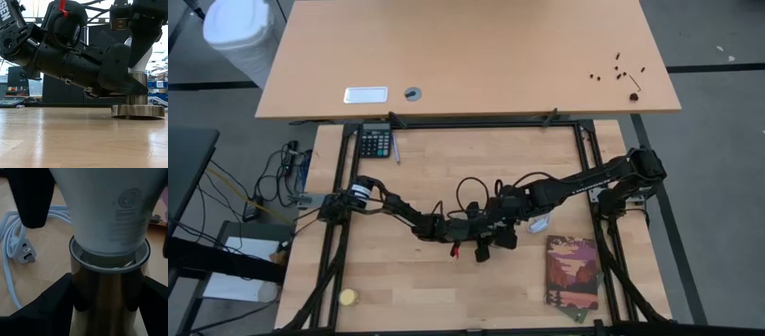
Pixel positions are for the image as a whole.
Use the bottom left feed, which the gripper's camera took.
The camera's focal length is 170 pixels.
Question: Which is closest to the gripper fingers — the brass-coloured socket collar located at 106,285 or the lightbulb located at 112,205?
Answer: The brass-coloured socket collar.

